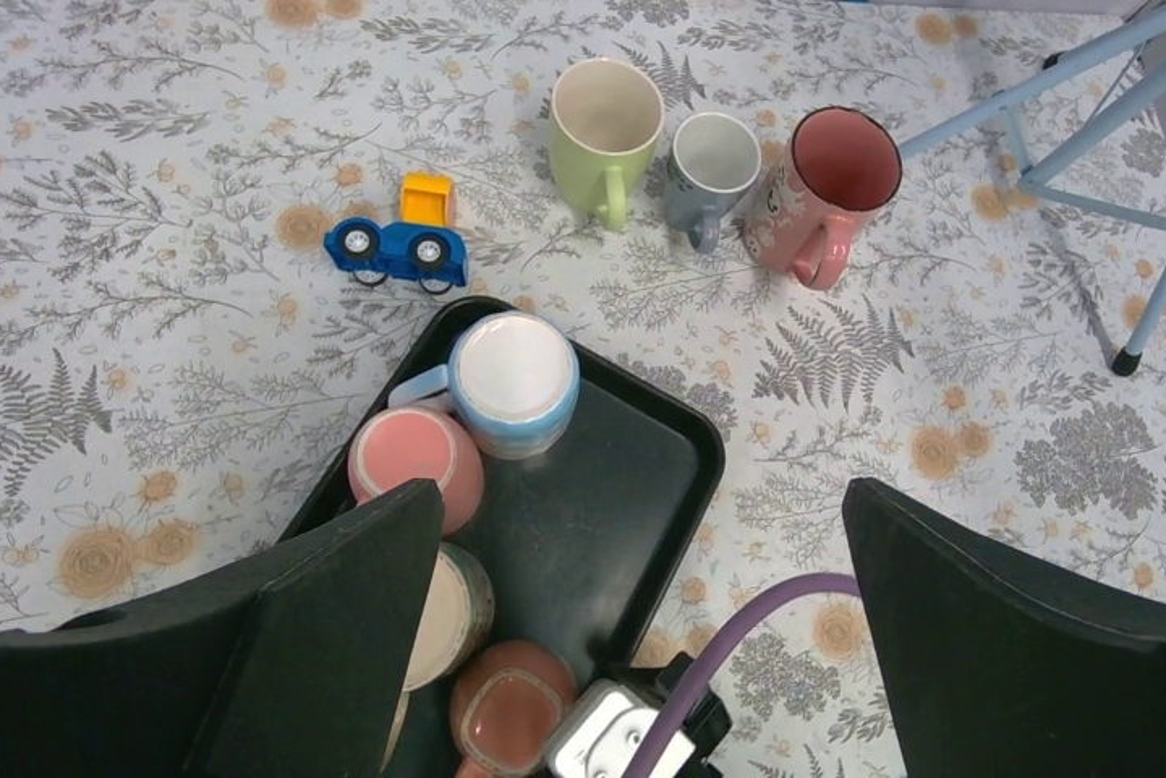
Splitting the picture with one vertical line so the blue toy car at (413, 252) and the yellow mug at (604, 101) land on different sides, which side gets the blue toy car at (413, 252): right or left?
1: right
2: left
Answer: 2
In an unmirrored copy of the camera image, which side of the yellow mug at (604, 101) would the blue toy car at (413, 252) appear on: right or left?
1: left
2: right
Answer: 1
